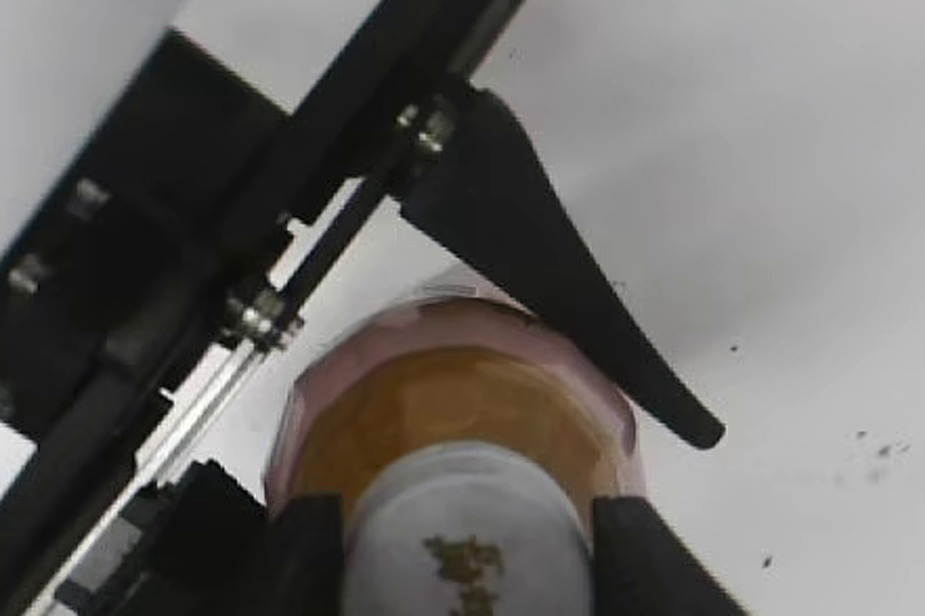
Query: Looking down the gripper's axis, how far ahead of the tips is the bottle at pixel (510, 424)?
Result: 22 millimetres
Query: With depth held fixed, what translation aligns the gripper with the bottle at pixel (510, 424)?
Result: Right by 6 millimetres, then up by 8 millimetres
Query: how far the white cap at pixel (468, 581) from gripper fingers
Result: 11 millimetres
